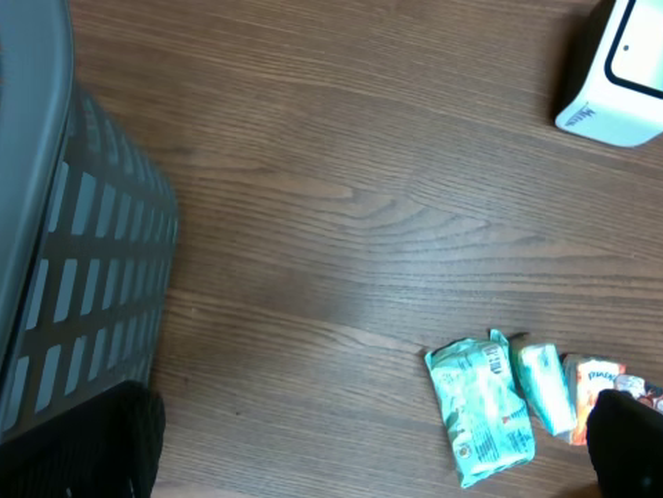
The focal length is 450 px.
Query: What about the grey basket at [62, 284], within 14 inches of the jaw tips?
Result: Yes
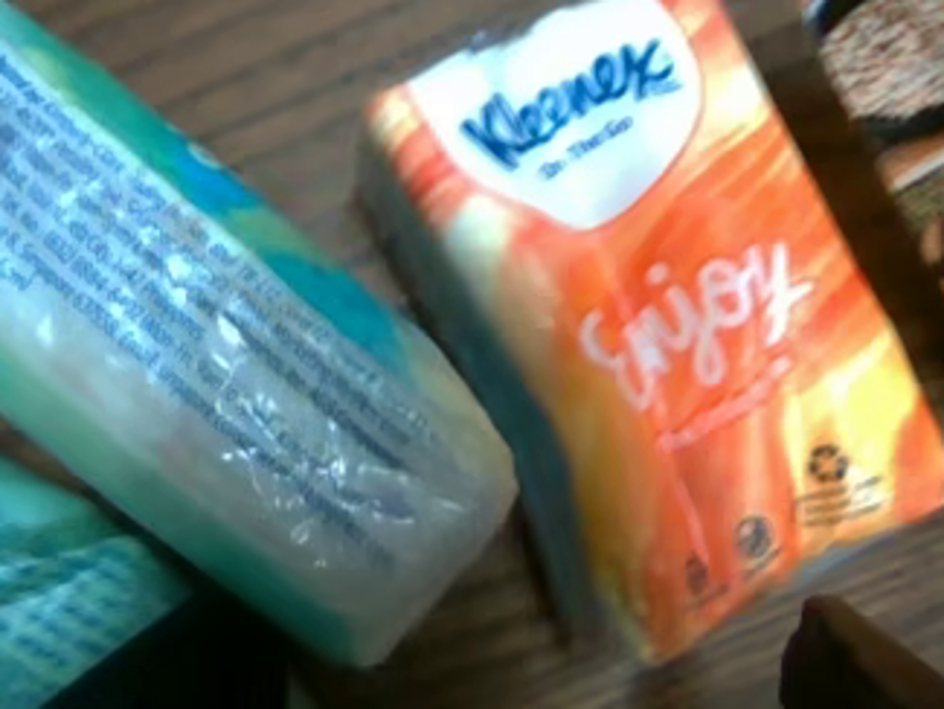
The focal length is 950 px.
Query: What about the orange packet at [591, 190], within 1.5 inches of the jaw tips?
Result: No
